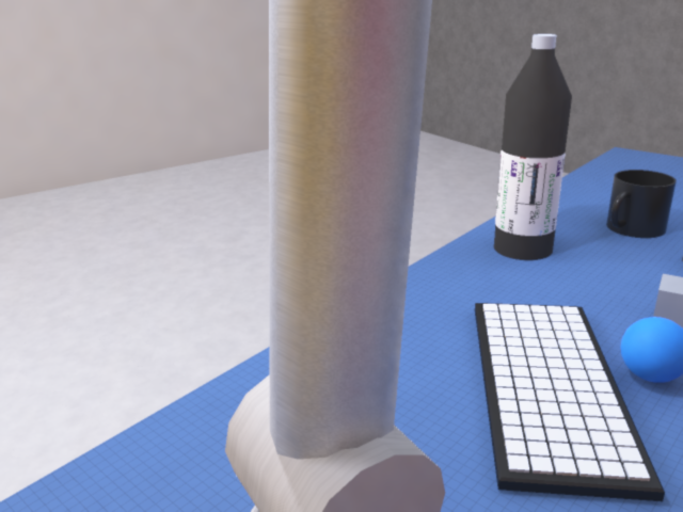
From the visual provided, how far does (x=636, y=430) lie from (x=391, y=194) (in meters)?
0.397

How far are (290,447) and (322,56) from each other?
225 mm

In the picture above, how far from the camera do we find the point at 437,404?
628 mm

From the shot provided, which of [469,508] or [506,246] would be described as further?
[506,246]

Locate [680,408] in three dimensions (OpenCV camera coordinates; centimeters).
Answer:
(33.2, 14.9, 61.3)

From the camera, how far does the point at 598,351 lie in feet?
2.232

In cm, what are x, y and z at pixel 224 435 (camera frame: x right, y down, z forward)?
(-11.1, 17.1, 59.5)

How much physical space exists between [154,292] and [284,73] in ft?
7.553

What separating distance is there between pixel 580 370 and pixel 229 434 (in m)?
0.387

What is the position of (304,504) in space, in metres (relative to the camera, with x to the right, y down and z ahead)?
(-0.021, 0.140, 0.354)

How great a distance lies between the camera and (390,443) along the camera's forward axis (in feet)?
1.221

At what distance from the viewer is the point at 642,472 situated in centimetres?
51.5

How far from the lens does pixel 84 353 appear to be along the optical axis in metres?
2.090

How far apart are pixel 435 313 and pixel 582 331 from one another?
0.174 meters

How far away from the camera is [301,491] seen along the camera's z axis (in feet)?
1.181

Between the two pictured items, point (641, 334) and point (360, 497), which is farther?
point (641, 334)

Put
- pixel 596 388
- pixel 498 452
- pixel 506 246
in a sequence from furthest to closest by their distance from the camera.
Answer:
pixel 506 246
pixel 596 388
pixel 498 452

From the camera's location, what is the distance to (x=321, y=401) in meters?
0.352

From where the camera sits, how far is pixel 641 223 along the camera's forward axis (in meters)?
0.976

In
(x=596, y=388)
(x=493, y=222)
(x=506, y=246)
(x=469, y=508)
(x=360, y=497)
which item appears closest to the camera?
(x=360, y=497)

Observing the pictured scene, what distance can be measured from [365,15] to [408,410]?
43.6 cm

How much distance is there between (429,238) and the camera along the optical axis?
288.7cm

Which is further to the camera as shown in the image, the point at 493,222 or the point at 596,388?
the point at 493,222
